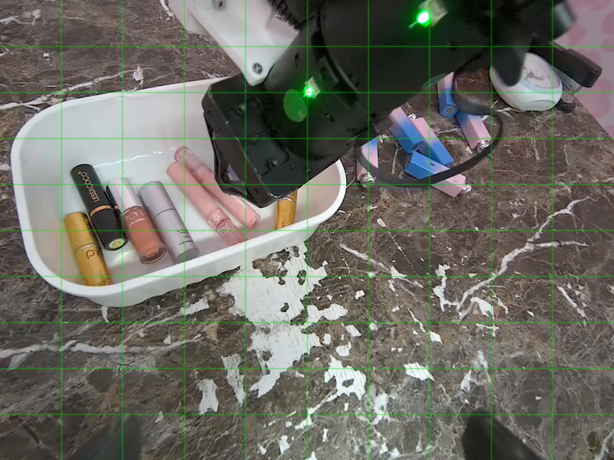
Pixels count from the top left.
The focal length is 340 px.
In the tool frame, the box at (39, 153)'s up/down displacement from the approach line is 2.0 cm up.
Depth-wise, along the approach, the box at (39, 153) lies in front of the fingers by 20.7 cm.
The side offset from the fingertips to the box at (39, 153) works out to 21.1 cm left.
